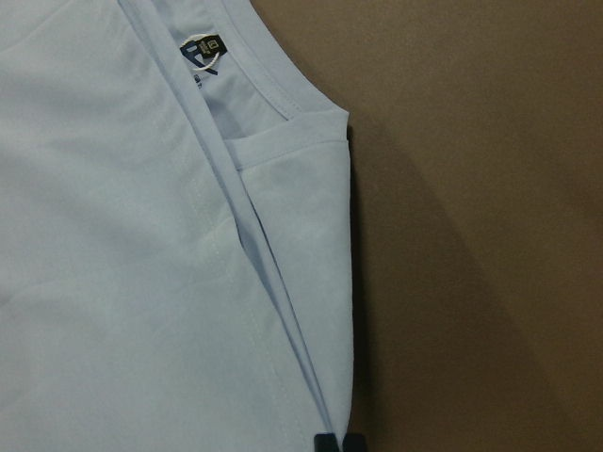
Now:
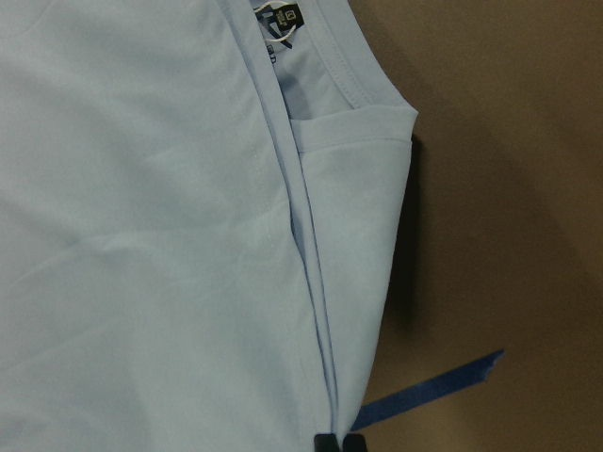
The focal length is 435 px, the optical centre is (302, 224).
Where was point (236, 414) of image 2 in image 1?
out of view
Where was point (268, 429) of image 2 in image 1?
out of view
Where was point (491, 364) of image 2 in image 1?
out of view
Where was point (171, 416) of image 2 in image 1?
out of view
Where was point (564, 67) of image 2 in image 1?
out of view
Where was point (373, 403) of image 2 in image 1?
out of view
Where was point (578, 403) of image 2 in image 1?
out of view
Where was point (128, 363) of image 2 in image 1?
out of view
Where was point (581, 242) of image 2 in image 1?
out of view
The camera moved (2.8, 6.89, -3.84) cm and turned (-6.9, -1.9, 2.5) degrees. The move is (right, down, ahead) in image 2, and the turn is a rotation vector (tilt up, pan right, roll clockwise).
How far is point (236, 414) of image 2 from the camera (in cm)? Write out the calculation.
In image 1: out of view, so can't triangulate
Depth ≈ 22.6 cm
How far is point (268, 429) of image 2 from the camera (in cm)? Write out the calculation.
In image 1: out of view, so can't triangulate
Depth ≈ 20.4 cm
